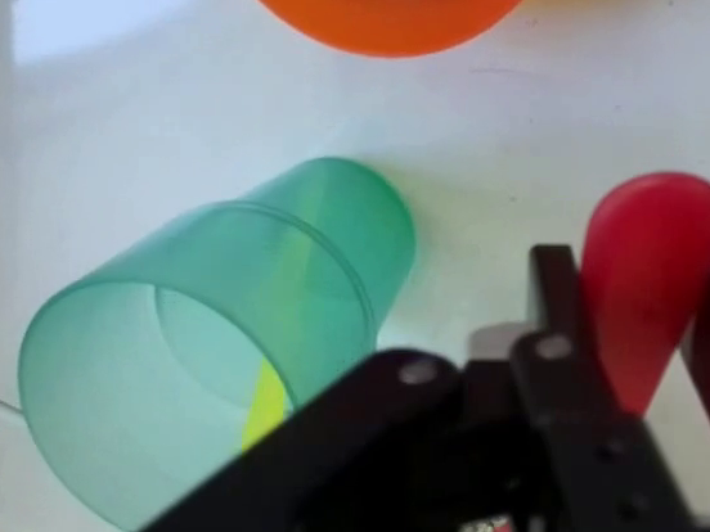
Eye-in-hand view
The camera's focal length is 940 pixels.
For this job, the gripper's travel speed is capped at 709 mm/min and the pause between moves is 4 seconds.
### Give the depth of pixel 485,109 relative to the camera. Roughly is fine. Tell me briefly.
Maybe 339 millimeters.

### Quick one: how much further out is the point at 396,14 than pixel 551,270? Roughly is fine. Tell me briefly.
It's 160 millimeters farther away.

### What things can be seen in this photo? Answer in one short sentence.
There is a see-through green cup on its side, a yellow strip, a rounded red object by the black gripper, and part of a rounded orange object on a white surface.

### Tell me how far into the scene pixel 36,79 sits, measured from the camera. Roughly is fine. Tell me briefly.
405 millimeters.

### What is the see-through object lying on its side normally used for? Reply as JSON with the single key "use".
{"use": "holding drinks"}

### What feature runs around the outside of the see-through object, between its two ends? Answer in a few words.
a ridge or step

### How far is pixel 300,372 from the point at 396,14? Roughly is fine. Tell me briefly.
Around 132 millimeters, point to point.

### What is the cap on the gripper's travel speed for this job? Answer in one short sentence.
The gripper's travel speed is capped at 709 mm/min.

